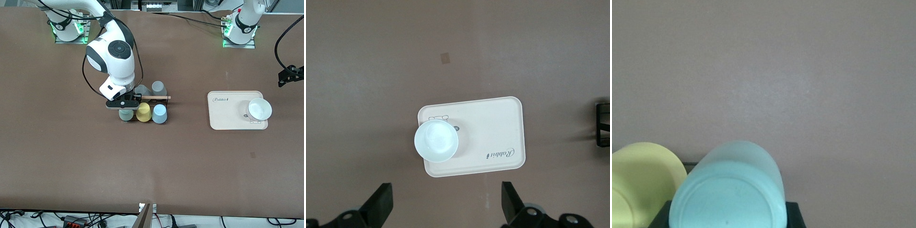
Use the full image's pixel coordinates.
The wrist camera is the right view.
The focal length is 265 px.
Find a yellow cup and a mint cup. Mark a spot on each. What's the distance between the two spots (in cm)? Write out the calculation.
Yellow cup: pixel (616, 195), depth ≈ 15.3 cm
Mint cup: pixel (729, 216), depth ≈ 12.2 cm
Offset in the image plane ≈ 6.9 cm
Depth offset = 15.3 - 12.2 = 3.1 cm
Distance = √(offset in the image plane² + depth offset²) = √(6.9² + 3.1²) = 7.6 cm
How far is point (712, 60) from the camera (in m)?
0.33
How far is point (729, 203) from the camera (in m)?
0.12
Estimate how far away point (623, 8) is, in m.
0.32
